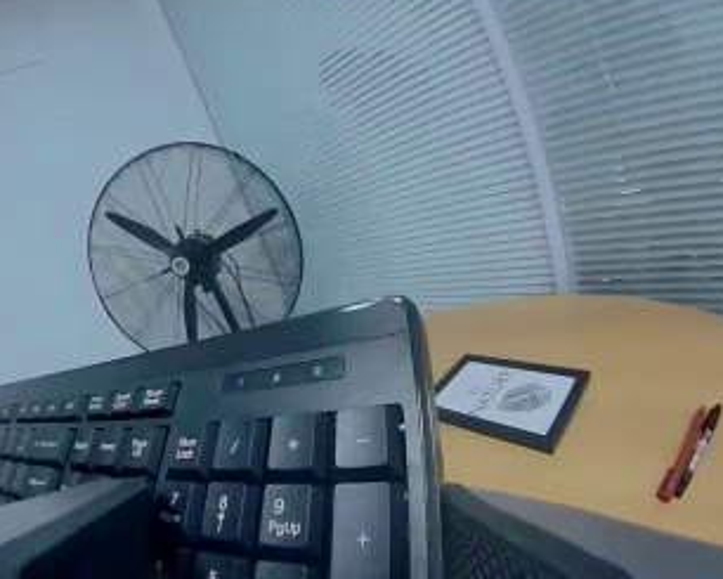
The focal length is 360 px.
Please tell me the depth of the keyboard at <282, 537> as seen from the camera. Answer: 6.7 cm
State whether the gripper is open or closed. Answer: Open, around the keyboard
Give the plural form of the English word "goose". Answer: The plural of "goose" is "geese".
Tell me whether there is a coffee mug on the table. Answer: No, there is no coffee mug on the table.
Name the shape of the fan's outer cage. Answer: Round, like a circle
